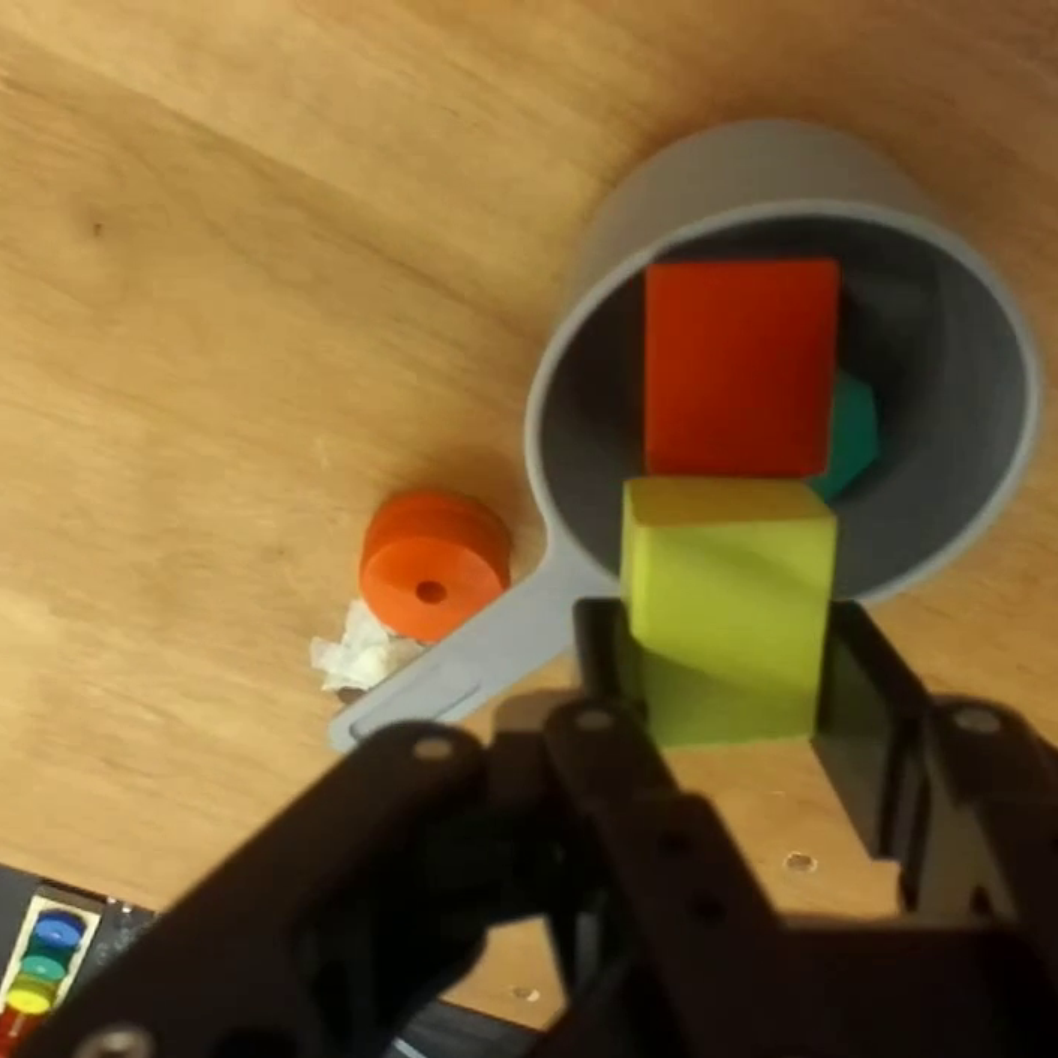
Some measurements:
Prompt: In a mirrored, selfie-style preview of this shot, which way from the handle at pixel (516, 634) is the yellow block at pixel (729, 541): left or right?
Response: Left

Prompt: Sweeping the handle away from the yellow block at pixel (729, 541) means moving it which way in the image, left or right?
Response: Left

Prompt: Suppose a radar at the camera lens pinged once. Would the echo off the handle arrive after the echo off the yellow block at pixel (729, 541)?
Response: Yes

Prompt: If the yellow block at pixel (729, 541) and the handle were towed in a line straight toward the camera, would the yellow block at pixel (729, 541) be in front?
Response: Yes

